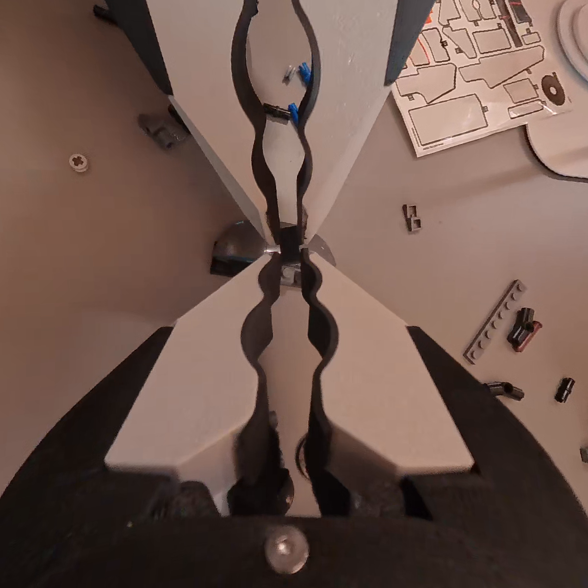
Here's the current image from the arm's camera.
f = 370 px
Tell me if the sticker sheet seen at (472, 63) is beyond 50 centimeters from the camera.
No.
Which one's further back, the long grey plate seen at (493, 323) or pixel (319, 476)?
long grey plate seen at (493, 323)
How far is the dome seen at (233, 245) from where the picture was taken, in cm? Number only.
18.1
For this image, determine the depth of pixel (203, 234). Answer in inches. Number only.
7.3
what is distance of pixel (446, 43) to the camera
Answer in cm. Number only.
24.9
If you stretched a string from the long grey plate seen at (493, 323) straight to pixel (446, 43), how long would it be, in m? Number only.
0.188
